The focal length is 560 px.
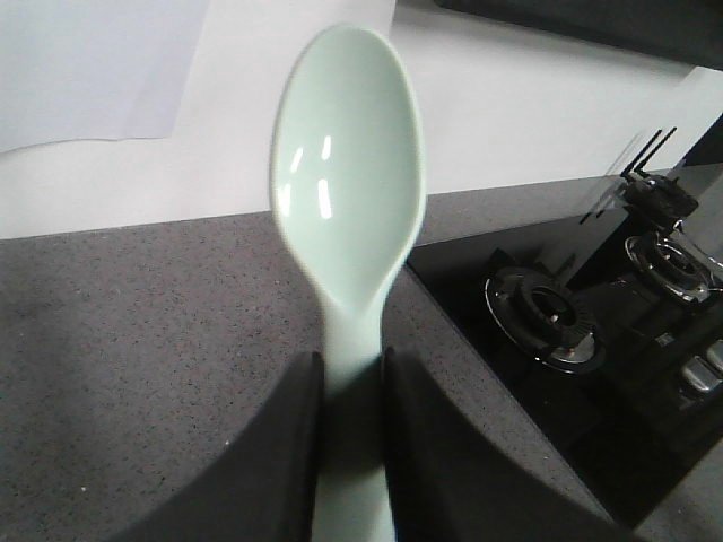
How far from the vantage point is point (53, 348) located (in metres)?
0.461

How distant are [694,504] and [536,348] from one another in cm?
23.4

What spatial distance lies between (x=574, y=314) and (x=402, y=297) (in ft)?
0.794

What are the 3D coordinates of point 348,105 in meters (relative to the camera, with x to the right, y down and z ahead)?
(-0.001, -0.035, 0.143)

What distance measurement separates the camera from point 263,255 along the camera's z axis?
64.2 cm

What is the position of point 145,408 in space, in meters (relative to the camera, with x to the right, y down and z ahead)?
(-0.168, 0.134, 0.455)

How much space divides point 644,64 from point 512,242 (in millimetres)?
433

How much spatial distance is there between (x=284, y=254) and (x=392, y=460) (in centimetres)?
56.2

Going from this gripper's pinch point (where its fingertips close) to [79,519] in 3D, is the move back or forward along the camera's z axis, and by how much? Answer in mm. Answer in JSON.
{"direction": "forward", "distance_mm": 258}

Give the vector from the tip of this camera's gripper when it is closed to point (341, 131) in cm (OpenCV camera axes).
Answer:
(-0.3, -5.9, 2.3)

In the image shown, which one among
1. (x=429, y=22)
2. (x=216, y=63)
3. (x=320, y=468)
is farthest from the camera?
(x=429, y=22)

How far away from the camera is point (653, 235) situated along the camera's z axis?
1050 mm

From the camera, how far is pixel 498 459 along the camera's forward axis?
3.05 inches

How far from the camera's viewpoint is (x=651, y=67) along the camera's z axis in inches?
40.55

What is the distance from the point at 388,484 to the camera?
0.359ft

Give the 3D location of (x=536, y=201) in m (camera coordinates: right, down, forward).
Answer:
(0.341, -0.078, 1.043)

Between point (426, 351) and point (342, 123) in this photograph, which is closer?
point (342, 123)

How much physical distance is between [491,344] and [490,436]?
0.417ft

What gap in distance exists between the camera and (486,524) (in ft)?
0.199

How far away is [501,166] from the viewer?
97.6cm

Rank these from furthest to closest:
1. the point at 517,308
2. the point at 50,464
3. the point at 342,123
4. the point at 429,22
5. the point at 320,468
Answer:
the point at 517,308
the point at 429,22
the point at 50,464
the point at 342,123
the point at 320,468

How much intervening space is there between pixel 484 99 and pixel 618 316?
0.384 m

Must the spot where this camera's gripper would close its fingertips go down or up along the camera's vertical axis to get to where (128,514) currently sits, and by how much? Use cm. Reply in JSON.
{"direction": "down", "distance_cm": 16.0}

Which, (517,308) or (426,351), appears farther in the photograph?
(517,308)

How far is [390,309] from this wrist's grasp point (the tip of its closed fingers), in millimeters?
540

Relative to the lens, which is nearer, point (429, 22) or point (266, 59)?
point (266, 59)

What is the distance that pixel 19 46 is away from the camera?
0.393m
